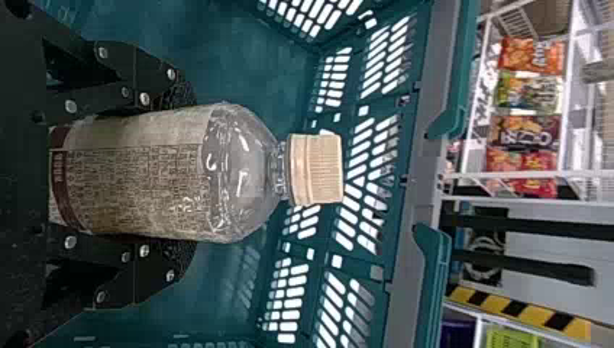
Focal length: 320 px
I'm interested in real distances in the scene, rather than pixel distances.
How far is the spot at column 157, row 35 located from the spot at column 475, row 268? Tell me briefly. Around 211.0 centimetres.
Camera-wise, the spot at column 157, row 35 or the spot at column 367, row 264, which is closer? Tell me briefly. The nearer one is the spot at column 367, row 264.
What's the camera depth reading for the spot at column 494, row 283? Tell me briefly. About 182.8 centimetres from the camera.
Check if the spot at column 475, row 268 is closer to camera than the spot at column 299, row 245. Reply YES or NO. NO
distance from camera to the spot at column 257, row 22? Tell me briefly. I'd estimate 42.9 centimetres.
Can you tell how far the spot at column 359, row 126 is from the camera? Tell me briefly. It's roughly 35.8 centimetres from the lens.
